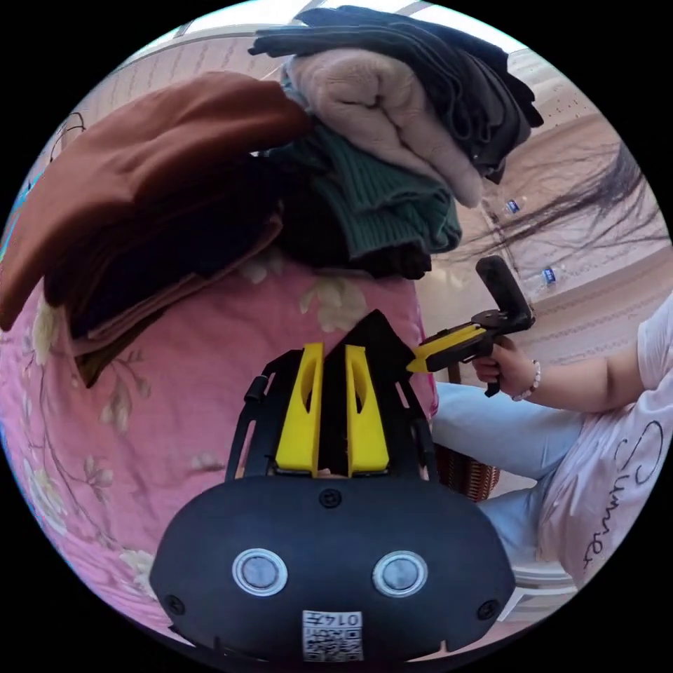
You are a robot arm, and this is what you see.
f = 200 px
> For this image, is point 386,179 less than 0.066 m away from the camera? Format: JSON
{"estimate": false}
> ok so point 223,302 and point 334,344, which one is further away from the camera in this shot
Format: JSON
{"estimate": "point 334,344"}
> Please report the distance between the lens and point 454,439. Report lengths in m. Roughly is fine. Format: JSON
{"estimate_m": 0.41}
